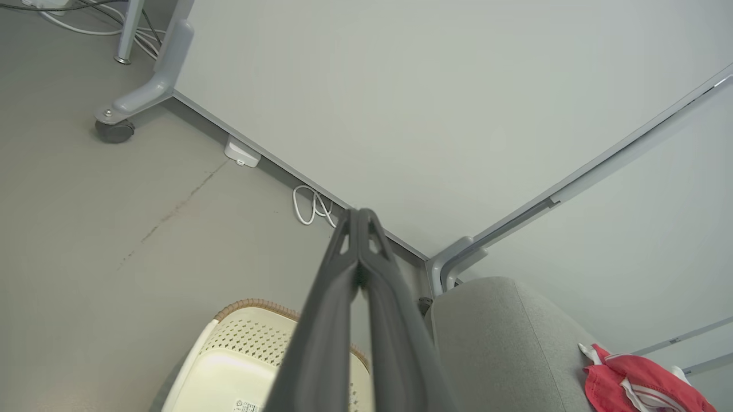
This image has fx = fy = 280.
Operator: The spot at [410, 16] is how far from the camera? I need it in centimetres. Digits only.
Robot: 56.7
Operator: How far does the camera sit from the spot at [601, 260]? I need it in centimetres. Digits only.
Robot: 92.0
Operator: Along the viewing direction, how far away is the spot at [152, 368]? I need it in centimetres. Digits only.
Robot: 40.0
